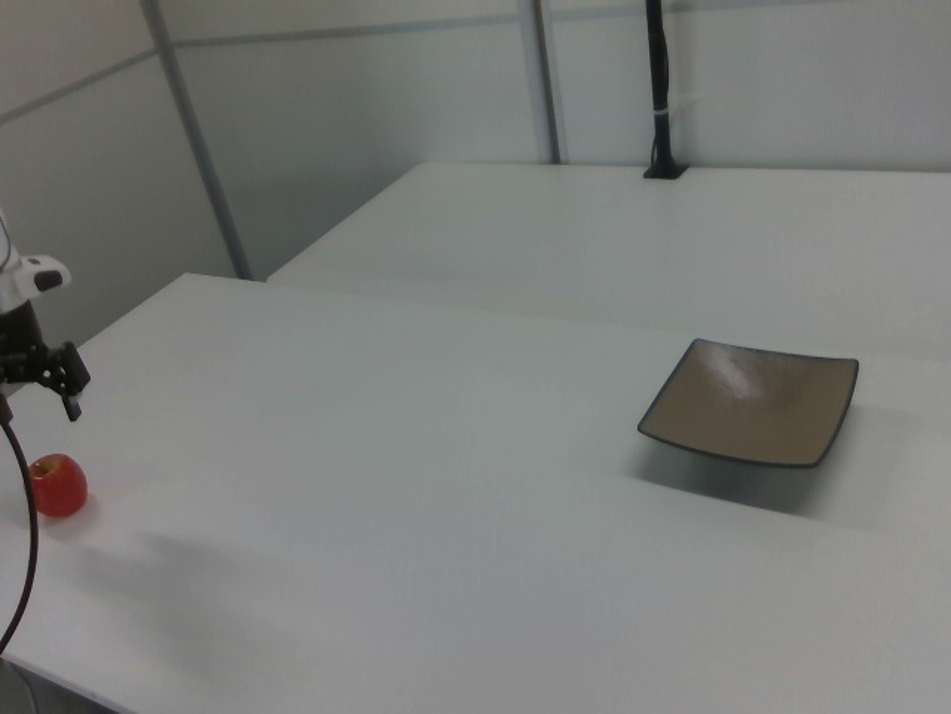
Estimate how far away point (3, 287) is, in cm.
104.1
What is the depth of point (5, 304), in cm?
104.7
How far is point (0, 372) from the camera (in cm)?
110.8
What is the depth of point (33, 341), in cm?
109.4
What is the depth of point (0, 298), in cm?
104.2
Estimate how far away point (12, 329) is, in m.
1.069
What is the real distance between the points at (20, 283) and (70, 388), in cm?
15.0
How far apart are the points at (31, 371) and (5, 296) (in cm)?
10.7
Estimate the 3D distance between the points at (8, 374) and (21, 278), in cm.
13.8
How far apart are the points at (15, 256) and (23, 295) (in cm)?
4.6
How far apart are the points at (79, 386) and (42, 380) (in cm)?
4.4
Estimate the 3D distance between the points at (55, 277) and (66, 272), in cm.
1.4
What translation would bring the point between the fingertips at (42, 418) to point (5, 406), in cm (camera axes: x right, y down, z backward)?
-4.5, -1.6, 0.5
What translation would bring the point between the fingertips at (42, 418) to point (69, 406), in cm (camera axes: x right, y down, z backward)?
4.5, -1.7, 2.4
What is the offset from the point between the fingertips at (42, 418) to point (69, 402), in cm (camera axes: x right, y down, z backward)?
4.5, -2.2, 2.3
